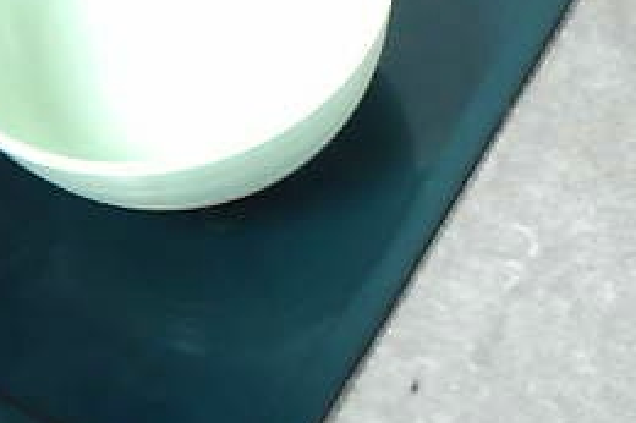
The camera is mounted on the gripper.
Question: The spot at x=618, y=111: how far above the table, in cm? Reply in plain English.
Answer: Measured up from the table, the spot at x=618, y=111 is at 0.0 centimeters.

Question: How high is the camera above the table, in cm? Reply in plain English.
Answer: The lens's height over the table is 29.8 centimeters.

